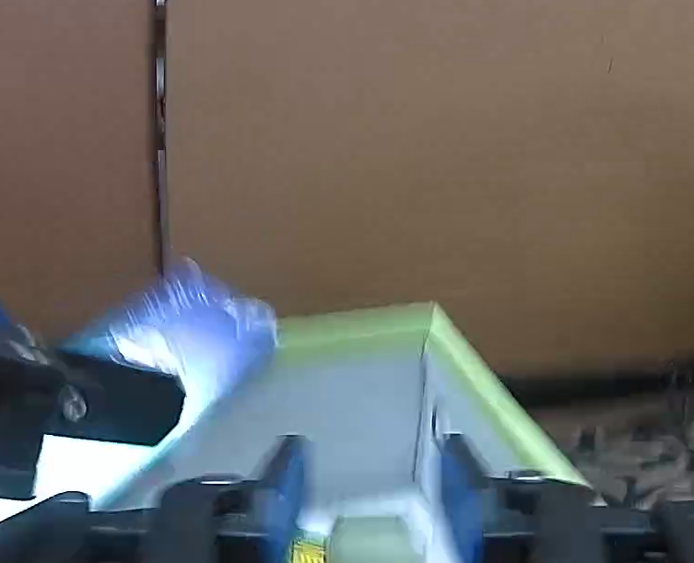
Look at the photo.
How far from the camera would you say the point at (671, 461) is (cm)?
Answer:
I'd say 33.6 cm.
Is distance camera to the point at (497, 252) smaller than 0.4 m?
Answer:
yep
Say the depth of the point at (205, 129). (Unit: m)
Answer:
About 0.281 m.
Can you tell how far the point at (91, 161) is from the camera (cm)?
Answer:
Depth: 27.6 cm.
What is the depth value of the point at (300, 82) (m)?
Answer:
0.284 m, roughly.
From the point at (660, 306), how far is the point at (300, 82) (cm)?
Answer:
About 25.6 cm.
